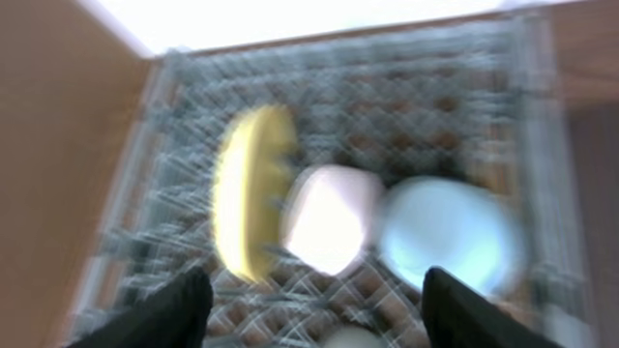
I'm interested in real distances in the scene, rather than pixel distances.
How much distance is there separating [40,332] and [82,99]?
1.257 feet

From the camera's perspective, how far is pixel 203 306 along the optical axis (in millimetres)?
91

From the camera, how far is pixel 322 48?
495mm

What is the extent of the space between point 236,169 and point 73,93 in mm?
439

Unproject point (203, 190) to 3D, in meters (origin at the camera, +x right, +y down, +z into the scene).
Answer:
(-0.163, 0.024, 0.474)

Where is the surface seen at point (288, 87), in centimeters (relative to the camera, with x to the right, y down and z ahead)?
(-3.6, -13.8, 49.7)

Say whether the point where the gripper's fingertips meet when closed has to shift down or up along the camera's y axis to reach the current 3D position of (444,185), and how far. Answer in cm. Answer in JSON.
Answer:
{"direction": "up", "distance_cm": 2.4}

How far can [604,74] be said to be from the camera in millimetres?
386

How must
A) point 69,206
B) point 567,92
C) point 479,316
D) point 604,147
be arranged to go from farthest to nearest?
point 69,206 > point 567,92 > point 604,147 > point 479,316

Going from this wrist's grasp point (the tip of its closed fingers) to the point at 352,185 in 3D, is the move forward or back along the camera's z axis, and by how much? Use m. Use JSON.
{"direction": "forward", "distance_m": 0.212}

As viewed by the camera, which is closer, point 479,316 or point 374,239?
point 479,316

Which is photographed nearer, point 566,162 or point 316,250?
point 316,250

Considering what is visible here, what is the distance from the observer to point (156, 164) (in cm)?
46.5

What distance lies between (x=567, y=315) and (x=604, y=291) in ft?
0.398

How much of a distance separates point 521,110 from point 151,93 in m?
0.481

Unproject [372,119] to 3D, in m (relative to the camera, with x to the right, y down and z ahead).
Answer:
(0.086, -0.078, 0.439)

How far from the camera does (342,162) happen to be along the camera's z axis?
1.407 ft

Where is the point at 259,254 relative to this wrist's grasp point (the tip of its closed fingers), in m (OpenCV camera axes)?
(-0.053, 0.049, 0.230)

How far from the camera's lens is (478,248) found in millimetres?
256

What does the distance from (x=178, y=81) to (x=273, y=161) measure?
0.260 m

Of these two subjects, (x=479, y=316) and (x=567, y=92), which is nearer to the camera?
(x=479, y=316)

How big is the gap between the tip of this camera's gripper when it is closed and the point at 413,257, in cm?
21.0

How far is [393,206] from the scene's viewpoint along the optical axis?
310 mm

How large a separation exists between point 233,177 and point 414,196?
0.168m

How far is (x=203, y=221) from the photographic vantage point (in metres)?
0.455

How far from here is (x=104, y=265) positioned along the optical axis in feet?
1.275

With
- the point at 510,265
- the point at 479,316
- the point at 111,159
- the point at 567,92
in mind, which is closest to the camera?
the point at 479,316
